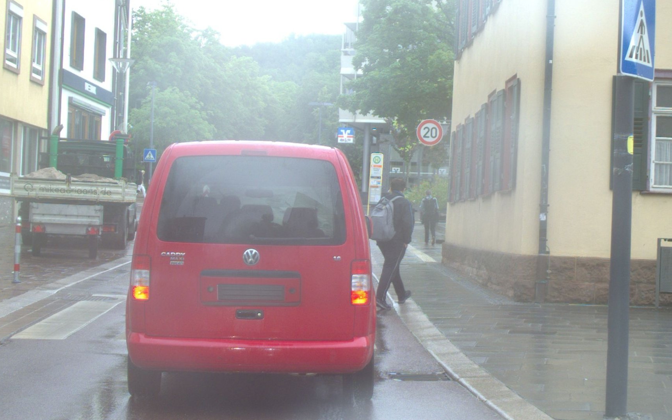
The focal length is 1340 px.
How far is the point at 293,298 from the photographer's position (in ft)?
28.2

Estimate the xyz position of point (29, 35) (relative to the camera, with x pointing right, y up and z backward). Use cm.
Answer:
(-869, 492, -3800)

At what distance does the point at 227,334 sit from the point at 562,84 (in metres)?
10.4

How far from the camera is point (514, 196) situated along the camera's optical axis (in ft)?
66.3

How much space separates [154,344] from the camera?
8.56 meters

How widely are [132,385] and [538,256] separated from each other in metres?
10.2

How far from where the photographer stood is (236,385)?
8.54 meters

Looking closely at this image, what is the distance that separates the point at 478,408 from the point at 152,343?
2.30 metres

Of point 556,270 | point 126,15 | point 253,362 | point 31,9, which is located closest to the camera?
point 253,362

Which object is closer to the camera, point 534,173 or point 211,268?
point 211,268

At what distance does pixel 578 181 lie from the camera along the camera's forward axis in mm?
18002

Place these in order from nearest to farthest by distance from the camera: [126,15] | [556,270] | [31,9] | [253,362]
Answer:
[253,362] → [556,270] → [31,9] → [126,15]

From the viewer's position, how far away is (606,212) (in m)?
18.2

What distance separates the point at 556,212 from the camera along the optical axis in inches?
708

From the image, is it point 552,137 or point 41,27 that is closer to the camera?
point 552,137

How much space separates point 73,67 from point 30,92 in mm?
4359

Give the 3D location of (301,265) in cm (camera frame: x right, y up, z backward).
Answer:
(-22, -35, -855)

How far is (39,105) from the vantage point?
3932cm

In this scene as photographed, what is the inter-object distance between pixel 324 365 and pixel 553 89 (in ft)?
33.9

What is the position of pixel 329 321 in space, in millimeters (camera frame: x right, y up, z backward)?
(-43, -716, -8611)

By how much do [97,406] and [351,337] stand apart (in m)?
1.71

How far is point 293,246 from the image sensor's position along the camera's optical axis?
8636 mm

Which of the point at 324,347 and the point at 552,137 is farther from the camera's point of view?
the point at 552,137
